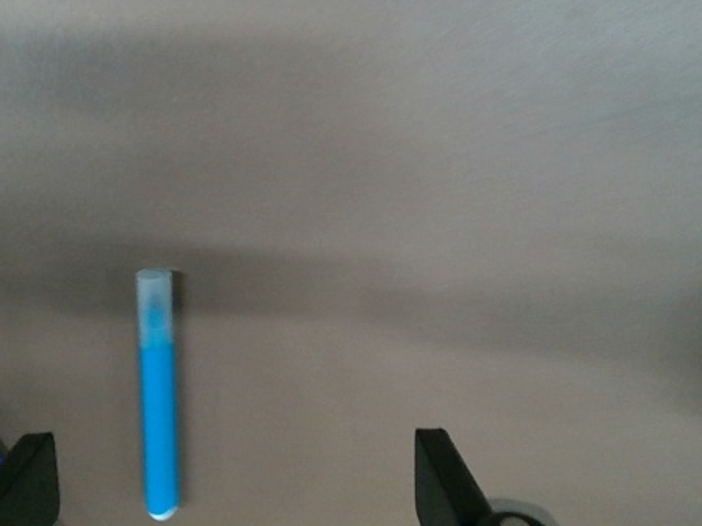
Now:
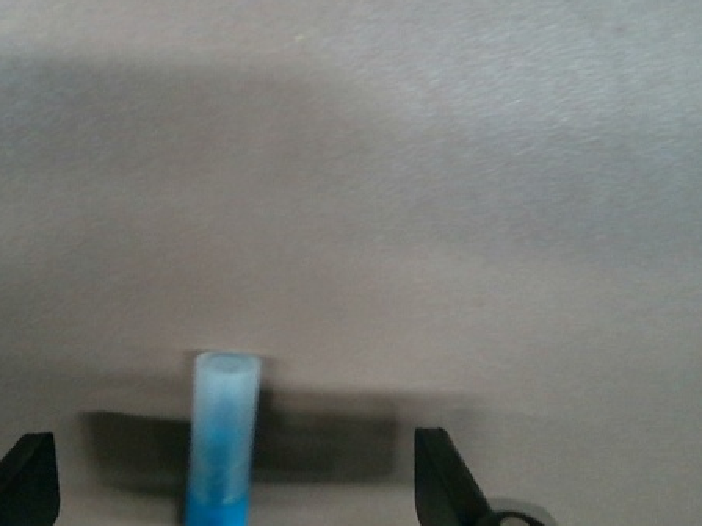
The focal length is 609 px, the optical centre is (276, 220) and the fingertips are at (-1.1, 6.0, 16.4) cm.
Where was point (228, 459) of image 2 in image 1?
[156, 324]
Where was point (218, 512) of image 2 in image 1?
[153, 352]
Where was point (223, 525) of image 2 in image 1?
[156, 359]
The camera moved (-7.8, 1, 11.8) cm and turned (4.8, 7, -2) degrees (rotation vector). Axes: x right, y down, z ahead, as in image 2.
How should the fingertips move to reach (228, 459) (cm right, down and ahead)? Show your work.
Same point in image 1: (156, 324)
Lens distortion: small
Corrected for the turn = (156, 324) rotated by (-4.8, -7, 2) degrees = (69, 376)
Disparity in x = 69 - 228 = -159 px
Pixels from centre = 69 - 276 = -207 px
Depth = (focal length * move right - pixels from centre * move ahead) / disparity = (609 * (-7.8) - (-207) * 11.8) / (-159) = (-4750.2 - (-2442.6)) / (-159) = -2307.6 / (-159) = 14.5 cm
Right of the camera = (x - centre x) * depth / focal length = (228 - 276) * 14.5 / 609 = -1.1 cm
Down from the camera = (y - centre y) * depth / focal length = (459 - 220) * 14.5 / 609 = 5.7 cm
Offset = (right, down, depth) - fingertips = (-1.1, 5.7, 14.5) - (-1.1, 6.0, 16.4) = (0.0, -0.3, -1.9) cm
Between the fingers? yes
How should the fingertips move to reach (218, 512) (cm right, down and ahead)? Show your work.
Same point in image 1: (153, 352)
Lens distortion: small
Corrected for the turn = (153, 352) rotated by (-4.8, -7, 2) degrees = (64, 406)
Disparity in x = 64 - 218 = -154 px
Pixels from centre = 64 - 276 = -212 px
Depth = (focal length * move right - pixels from centre * move ahead) / disparity = (609 * (-7.8) - (-212) * 11.8) / (-154) = (-4750.2 - (-2501.6)) / (-154) = -2248.6 / (-154) = 14.6 cm
Right of the camera = (x - centre x) * depth / focal length = (218 - 276) * 14.6 / 609 = -1.4 cm
Down from the camera = (y - centre y) * depth / focal length = (512 - 220) * 14.6 / 609 = 7.0 cm
Offset = (right, down, depth) - fingertips = (-1.4, 7.0, 14.6) - (-1.1, 6.0, 16.4) = (-0.3, 1.0, -1.8) cm
Between the fingers? yes
